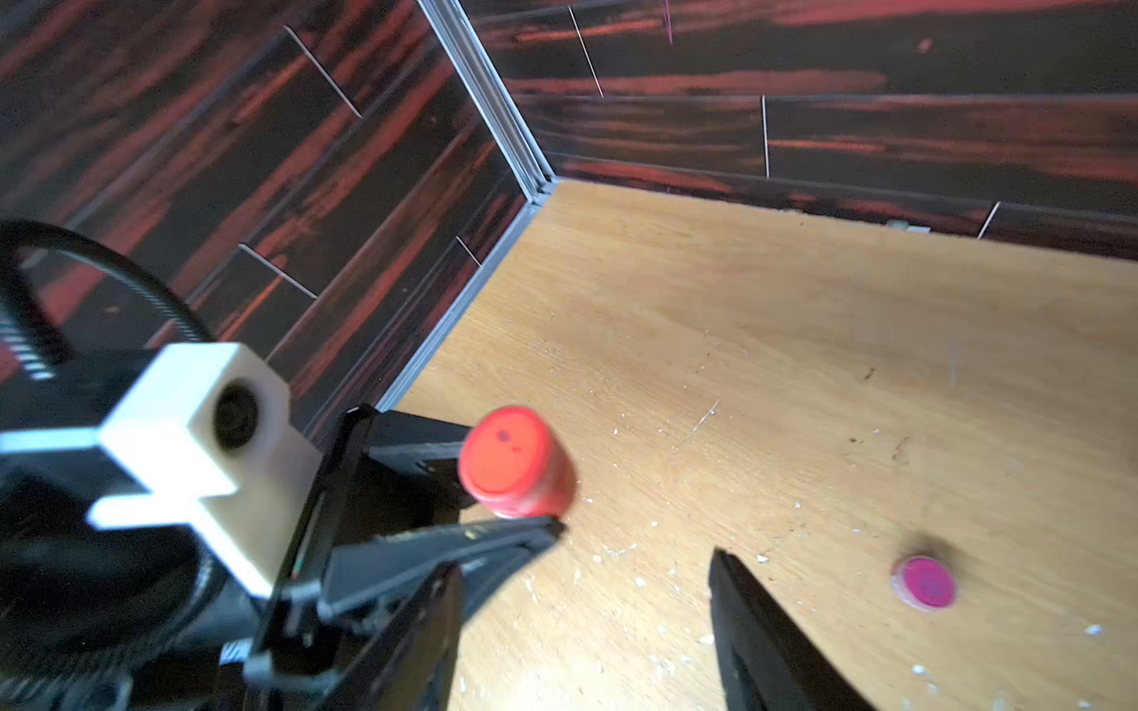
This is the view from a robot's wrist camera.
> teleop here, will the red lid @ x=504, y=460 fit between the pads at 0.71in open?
no
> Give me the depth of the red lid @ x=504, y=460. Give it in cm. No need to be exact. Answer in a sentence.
The estimated depth of the red lid @ x=504, y=460 from the camera is 13cm.
